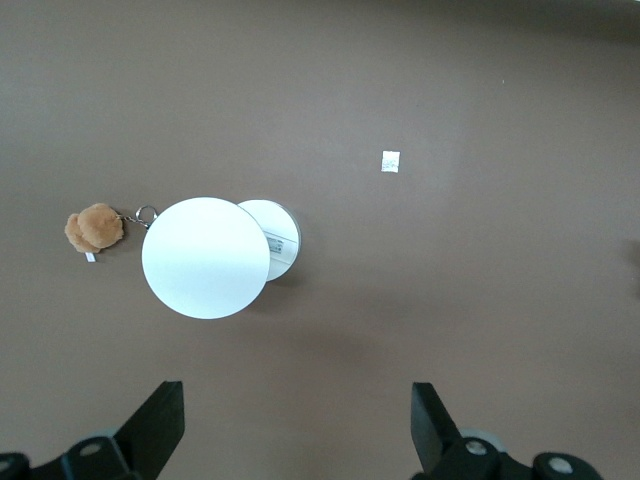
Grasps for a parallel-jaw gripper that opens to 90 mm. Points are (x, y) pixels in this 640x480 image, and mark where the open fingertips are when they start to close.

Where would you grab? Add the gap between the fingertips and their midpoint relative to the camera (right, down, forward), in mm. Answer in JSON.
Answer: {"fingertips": [[93, 197], [102, 257]], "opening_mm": 89, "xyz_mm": [-333, -24, 570]}

